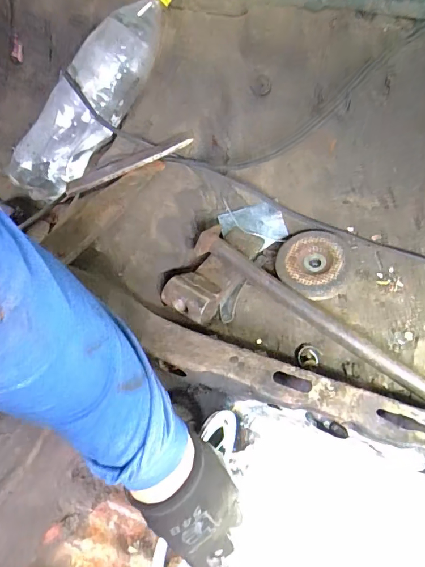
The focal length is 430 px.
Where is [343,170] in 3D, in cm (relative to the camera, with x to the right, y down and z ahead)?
(17.7, -15.3, 58.1)

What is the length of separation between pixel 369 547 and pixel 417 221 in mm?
390

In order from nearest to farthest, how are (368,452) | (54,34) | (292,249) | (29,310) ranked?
(29,310), (368,452), (292,249), (54,34)

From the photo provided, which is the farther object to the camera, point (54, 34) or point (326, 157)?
point (54, 34)

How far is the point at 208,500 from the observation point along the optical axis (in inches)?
15.97

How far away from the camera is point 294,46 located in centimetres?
57.1

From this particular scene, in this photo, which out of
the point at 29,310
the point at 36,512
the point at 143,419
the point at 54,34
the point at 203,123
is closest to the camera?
the point at 29,310

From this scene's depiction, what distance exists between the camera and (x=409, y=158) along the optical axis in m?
0.564

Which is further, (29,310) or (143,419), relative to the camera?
(143,419)

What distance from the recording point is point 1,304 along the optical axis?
0.722 ft

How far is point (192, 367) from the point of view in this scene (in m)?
0.468

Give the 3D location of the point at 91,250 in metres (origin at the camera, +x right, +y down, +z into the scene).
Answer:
(-0.141, -0.039, 0.501)

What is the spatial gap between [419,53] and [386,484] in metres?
0.507

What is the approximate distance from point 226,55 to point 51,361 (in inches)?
20.44

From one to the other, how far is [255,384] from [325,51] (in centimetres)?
43.5

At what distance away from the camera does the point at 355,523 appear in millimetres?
476

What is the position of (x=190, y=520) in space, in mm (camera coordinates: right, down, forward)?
(-20, 219, 397)

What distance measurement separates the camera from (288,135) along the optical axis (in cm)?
60.1

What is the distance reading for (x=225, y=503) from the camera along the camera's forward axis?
1.375ft

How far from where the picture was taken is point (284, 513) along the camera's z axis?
49.3 centimetres

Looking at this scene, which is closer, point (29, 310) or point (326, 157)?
point (29, 310)

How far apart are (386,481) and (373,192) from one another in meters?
0.356

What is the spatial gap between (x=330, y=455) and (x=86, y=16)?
28.09 inches
